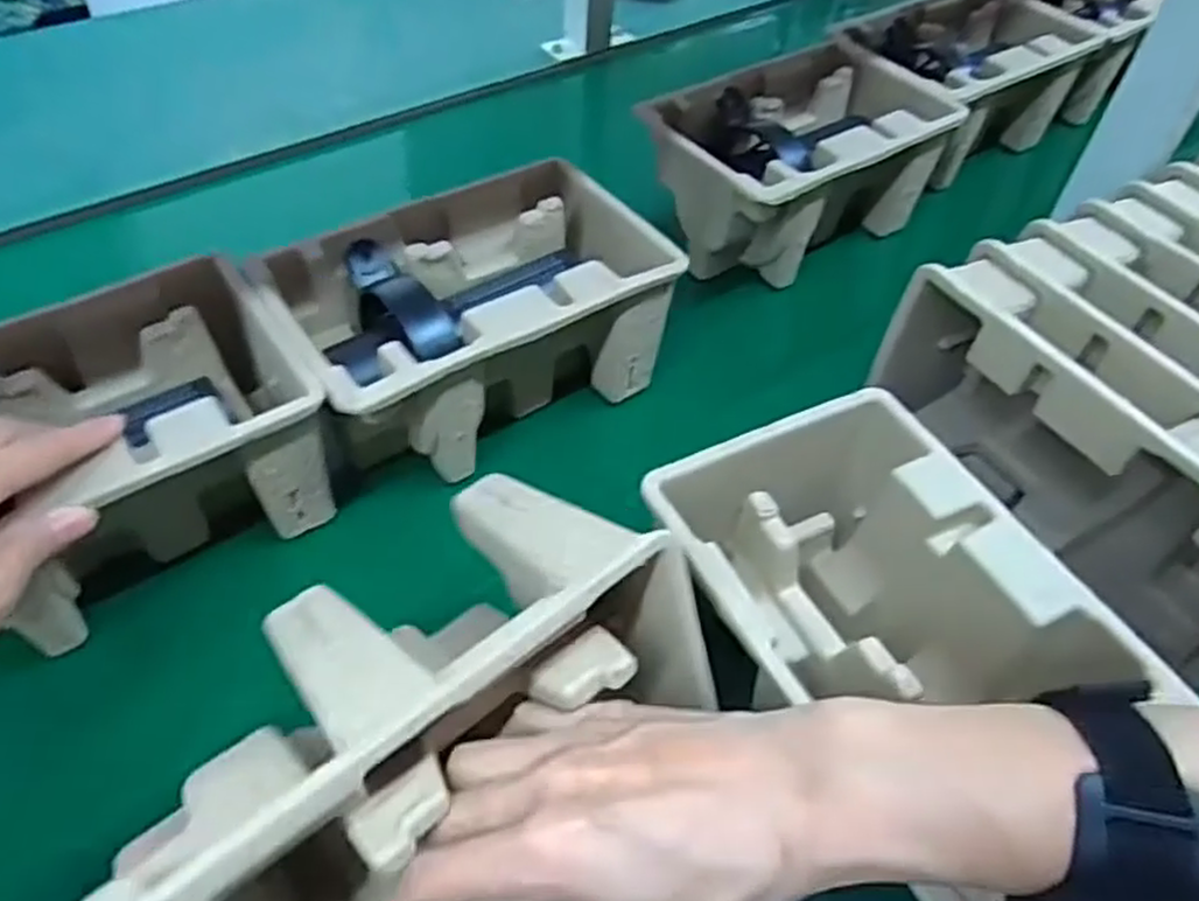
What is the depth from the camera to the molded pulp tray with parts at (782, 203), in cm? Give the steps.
Edge pixels: (674, 210), (967, 110)
Real size across the line of sight ≈ 24.4 cm
Apparent size = sqrt((967 - 674)^2 + (210 - 110)^2) = 310 px
Focal length ≈ 850 px
Depth = focal length * real size / apparent size = 850 * 24.4 / 310 = 66.9 cm
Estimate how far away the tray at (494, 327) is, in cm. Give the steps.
Edge pixels: (329, 409), (687, 255)
Real size across the line of sight ≈ 24.7 cm
Apparent size = sqrt((687 - 329)^2 + (409 - 255)^2) = 390 px
Depth = focal length * real size / apparent size = 850 * 24.7 / 390 = 53.8 cm
